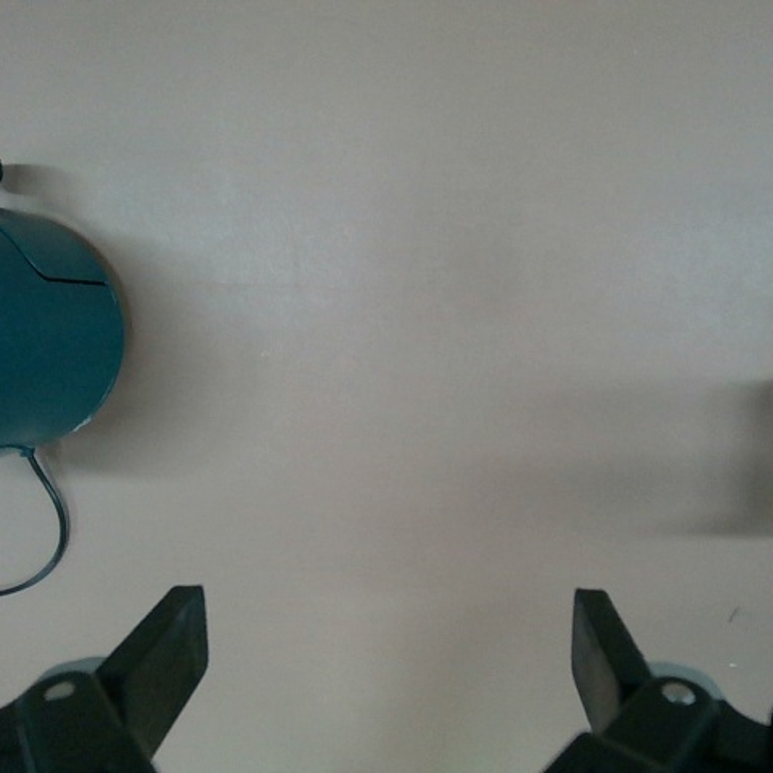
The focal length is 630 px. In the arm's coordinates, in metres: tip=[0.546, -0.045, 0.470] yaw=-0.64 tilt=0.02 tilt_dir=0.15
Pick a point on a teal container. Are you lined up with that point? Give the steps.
Teal container: pixel (13, 305)
Where the gripper would land: (413, 419)
Offset right in the picture ≈ -0.290 m
Offset up in the picture ≈ 0.110 m
Picture right, in the arm's axes = (cos(yaw), sin(yaw)) = (cos(-0.64), sin(-0.64)) = (0.802, -0.597)
Picture up, in the arm's axes = (-sin(yaw), cos(yaw)) = (0.597, 0.802)
Move = offset right · picture right + offset up · picture up = -0.290 · (0.802, -0.597) + 0.110 · (0.597, 0.802) = (-0.167, 0.261) m
New position = tip + move = (0.546, -0.045) + (-0.167, 0.261) = (0.379, 0.216) m
Length of the move = √((-0.167)² + 0.261²) = 0.310 m
Lined up (within 0.02 m)? 0.310 ≥ 0.02, so no
